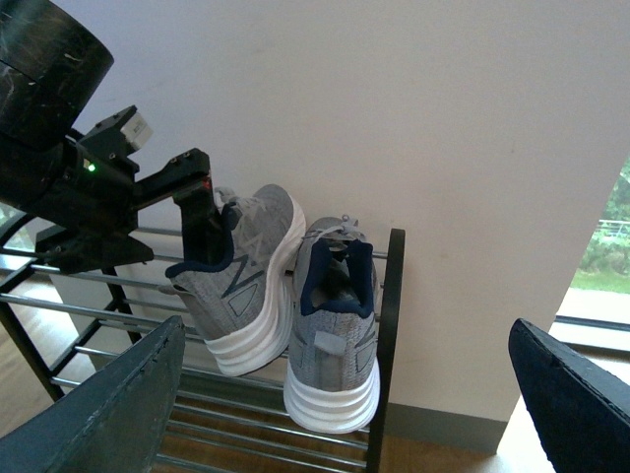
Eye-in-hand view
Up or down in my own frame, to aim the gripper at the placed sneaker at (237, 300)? down
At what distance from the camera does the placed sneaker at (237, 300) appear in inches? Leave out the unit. 12.7
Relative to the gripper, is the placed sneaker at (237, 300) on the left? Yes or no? yes
